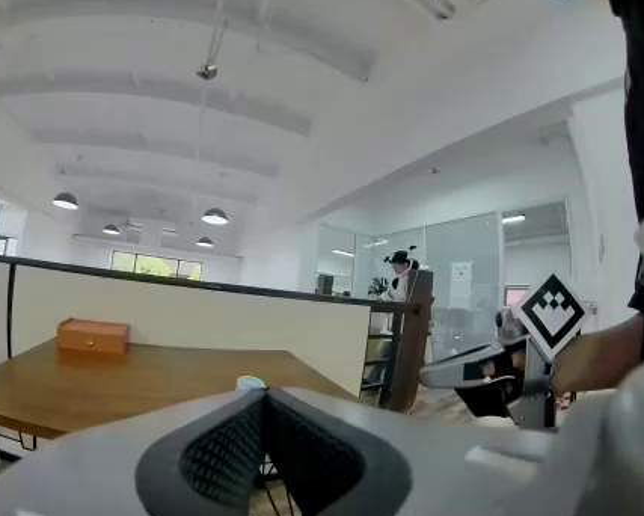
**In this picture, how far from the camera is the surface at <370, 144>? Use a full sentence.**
The surface at <370, 144> has a depth from the camera of 246.9 centimeters.

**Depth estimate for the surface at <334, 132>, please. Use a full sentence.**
From where the picture was taken, the surface at <334, 132> is about 309.5 centimeters away.

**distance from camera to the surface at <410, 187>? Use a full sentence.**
The z-distance from the camera to the surface at <410, 187> is 397.5 centimeters.

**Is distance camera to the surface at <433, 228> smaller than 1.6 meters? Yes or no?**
no

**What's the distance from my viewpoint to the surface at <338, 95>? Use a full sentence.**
The distance between the lens and the surface at <338, 95> is 299.3 centimeters.

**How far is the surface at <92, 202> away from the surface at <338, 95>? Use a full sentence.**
Taking depth into account, the surface at <92, 202> and the surface at <338, 95> are 585.1 centimeters apart.

